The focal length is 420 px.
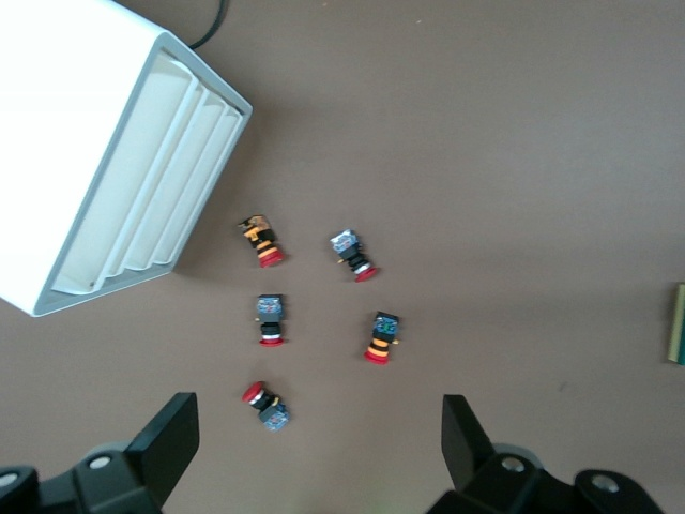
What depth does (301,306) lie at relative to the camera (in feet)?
2.148

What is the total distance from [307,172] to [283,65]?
160 mm

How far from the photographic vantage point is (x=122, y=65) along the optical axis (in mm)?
338

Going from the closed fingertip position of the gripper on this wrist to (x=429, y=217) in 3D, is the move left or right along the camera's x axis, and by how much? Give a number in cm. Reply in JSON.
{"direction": "right", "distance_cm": 13.8}

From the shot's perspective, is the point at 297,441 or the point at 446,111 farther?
the point at 297,441

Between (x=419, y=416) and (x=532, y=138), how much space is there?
0.464 metres

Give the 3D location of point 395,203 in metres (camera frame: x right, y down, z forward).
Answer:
(0.075, -0.087, 0.630)

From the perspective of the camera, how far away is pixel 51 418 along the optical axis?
694 millimetres

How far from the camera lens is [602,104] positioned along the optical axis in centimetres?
60.2

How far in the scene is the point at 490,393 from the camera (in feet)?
2.169

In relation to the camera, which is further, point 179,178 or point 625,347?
point 625,347

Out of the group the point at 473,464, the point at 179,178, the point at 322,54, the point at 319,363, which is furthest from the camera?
the point at 319,363

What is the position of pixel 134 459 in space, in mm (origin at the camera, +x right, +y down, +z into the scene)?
(-59, 55, 114)

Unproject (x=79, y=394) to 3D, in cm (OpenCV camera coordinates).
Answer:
(-44.5, 22.2, 68.7)

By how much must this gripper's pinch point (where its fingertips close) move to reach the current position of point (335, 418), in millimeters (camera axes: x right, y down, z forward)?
(-7, 193, 512)

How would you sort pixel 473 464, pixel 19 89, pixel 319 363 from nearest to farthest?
pixel 473 464
pixel 19 89
pixel 319 363

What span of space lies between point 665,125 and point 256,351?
0.705 metres

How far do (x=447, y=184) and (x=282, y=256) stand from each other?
0.272 m

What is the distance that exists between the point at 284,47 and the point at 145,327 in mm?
486

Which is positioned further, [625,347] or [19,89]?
[625,347]

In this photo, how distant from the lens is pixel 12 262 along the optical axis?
36.4 cm

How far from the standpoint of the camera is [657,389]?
65.1cm

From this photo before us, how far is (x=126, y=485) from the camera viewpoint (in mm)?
98

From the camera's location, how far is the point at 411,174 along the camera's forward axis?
2.046ft

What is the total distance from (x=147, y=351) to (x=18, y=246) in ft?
1.155

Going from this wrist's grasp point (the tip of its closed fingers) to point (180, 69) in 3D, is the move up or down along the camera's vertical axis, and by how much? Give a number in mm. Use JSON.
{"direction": "up", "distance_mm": 246}

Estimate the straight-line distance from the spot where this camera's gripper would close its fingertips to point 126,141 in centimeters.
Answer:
33.7
